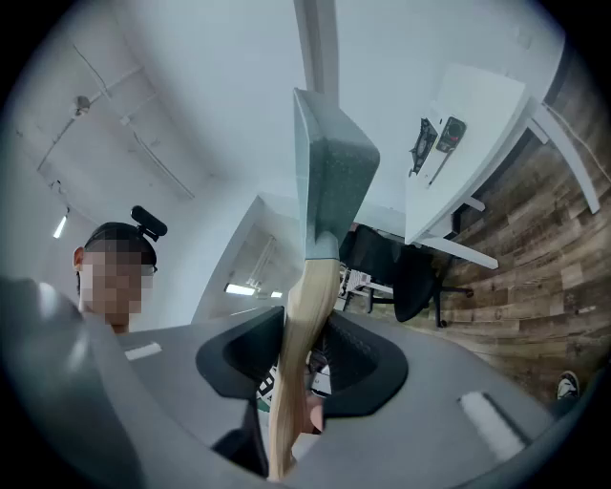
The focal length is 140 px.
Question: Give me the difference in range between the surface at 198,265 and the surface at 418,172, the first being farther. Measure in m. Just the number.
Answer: 0.75

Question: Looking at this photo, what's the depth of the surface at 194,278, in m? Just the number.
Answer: 1.23

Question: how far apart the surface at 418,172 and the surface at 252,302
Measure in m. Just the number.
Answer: 4.30

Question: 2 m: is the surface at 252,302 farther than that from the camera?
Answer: Yes

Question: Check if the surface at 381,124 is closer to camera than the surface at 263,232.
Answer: Yes

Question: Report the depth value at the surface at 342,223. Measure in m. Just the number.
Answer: 0.09

